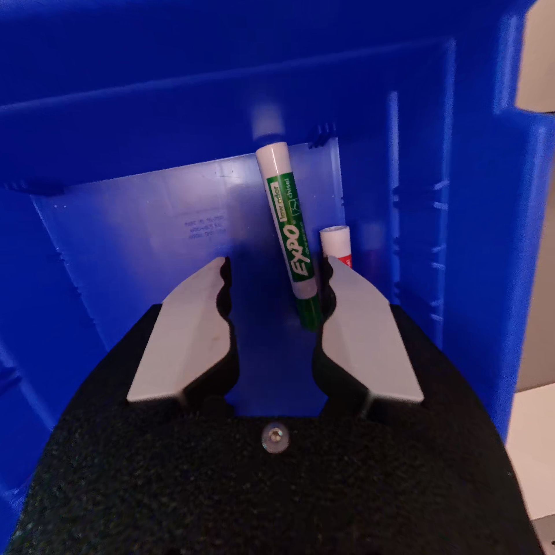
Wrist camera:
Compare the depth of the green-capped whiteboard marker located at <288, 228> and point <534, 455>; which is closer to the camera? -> the green-capped whiteboard marker located at <288, 228>
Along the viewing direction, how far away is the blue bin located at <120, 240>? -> ~6 inches
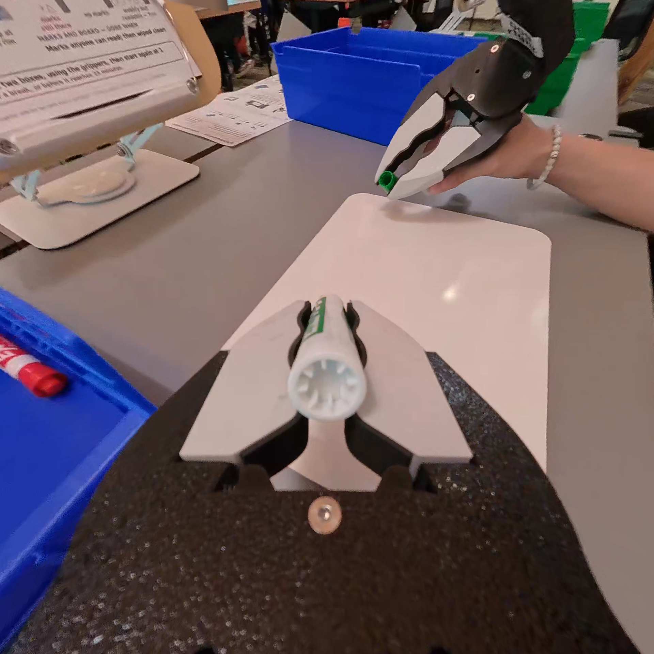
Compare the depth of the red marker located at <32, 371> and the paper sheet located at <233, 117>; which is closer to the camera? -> the red marker
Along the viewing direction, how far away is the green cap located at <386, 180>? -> ~12 inches
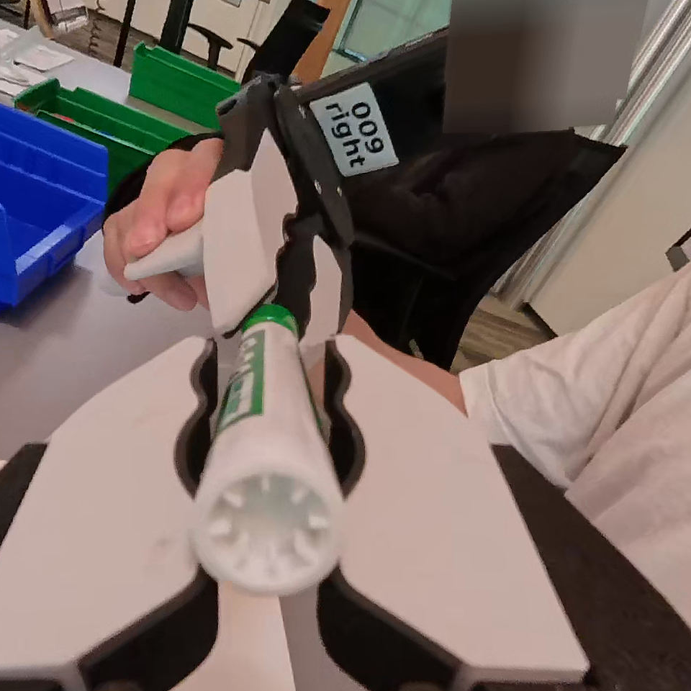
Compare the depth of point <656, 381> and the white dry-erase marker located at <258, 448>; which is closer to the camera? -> the white dry-erase marker located at <258, 448>
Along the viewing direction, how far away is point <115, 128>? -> ~36 inches
